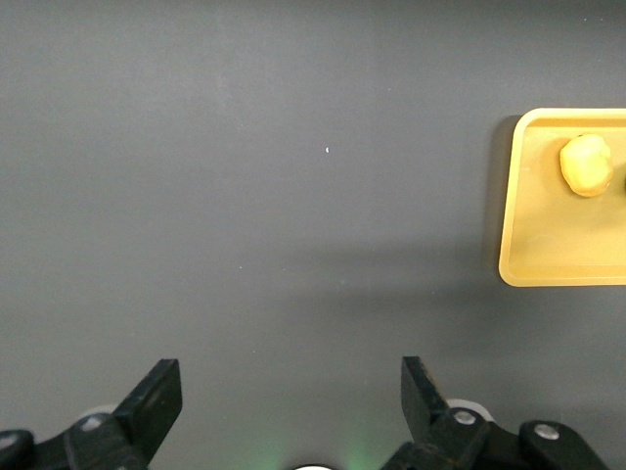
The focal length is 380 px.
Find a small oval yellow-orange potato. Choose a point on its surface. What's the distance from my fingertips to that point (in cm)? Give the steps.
Where the fingertips would meet: pixel (292, 382), depth ≈ 16.4 cm
Small oval yellow-orange potato: pixel (585, 156), depth ≈ 53.2 cm
Forward = object depth - fingertip depth = 53.2 - 16.4 = 36.8 cm
Right of the fingertips ≈ 39.2 cm
Down from the fingertips ≈ -18.0 cm
Distance = √(forward² + right² + down²) = √(36.8² + 39.2² + (-18.0)²) = 56.7 cm
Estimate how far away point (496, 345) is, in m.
0.64
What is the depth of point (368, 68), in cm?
53.0
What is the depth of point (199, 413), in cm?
64.1
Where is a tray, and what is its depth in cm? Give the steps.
Position in the image: (563, 239)
Edges: (562, 109), (562, 285)
Size in the image = 285 - 109 = 176 px
True size ≈ 26.7 cm
Depth = focal length · true size / size in the image = 380 · 26.7 / 176 = 57.6 cm
